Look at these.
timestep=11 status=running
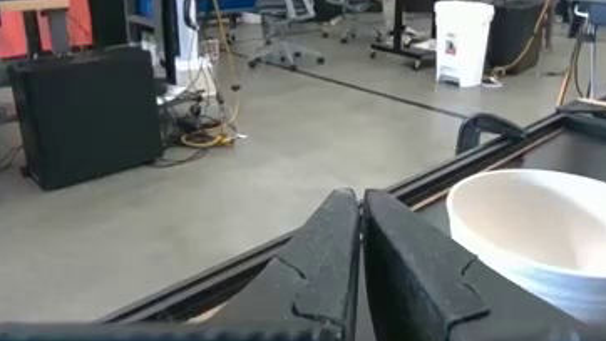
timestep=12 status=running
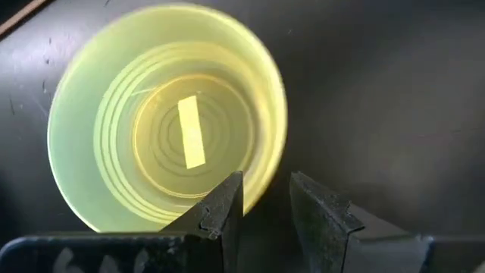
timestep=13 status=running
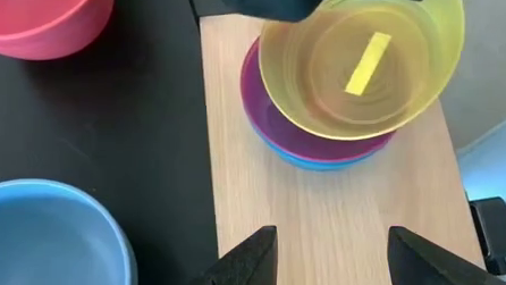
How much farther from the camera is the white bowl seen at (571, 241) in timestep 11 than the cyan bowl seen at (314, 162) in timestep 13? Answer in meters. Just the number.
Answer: 0.139
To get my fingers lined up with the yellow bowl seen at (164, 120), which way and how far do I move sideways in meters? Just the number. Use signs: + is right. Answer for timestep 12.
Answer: -0.061
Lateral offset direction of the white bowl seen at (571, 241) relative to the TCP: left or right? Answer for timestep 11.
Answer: right
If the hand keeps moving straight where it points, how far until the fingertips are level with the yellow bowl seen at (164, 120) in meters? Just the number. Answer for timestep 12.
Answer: 0.053
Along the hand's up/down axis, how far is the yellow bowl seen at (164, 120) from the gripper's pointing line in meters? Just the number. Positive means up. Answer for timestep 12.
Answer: 0.013
